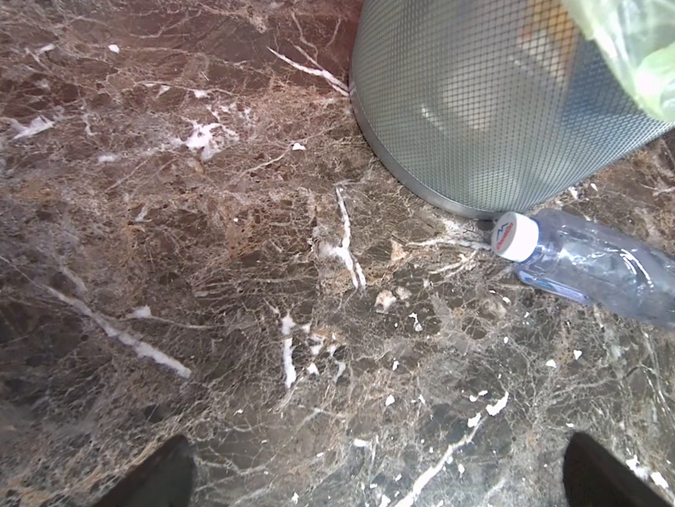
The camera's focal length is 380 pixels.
If the image were rotated 180 degrees, which side would the bottle @ (574, 257) be on, right or left?
Left
After a pan to centre the white cap @ (515, 239) that stops halfway, on which side of centre does the white cap @ (515, 239) remain, right or left?
Right
If each half of the frame held a separate inventory, which half's inventory, left or right, would be missing the white cap @ (515, 239)?
Left
